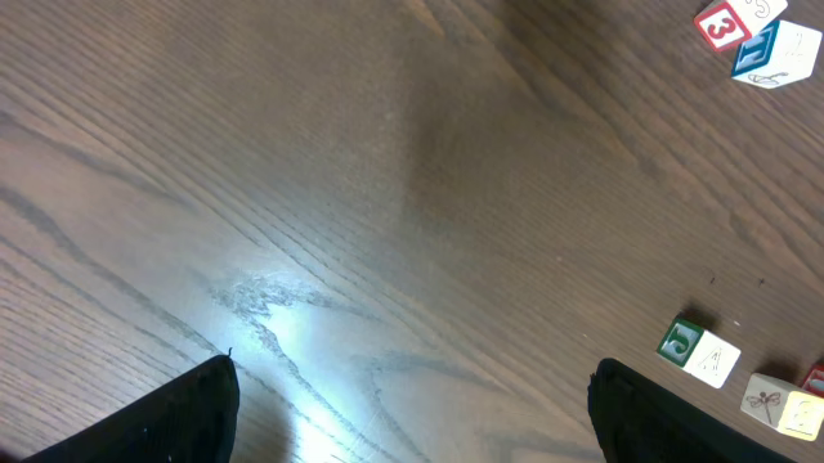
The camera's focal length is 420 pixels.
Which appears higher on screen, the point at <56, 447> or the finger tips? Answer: the finger tips
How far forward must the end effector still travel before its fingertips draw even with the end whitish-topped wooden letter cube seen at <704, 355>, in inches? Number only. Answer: 5.4
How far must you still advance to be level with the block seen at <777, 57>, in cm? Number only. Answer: 21.0
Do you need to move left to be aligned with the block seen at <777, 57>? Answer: no
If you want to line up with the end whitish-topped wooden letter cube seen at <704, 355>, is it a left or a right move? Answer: right
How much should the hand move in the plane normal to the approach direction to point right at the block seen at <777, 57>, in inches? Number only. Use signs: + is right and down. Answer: (8.9, -2.2)
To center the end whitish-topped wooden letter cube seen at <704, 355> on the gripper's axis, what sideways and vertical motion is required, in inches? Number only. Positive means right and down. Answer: (7.4, 4.7)
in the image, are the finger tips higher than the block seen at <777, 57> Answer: no
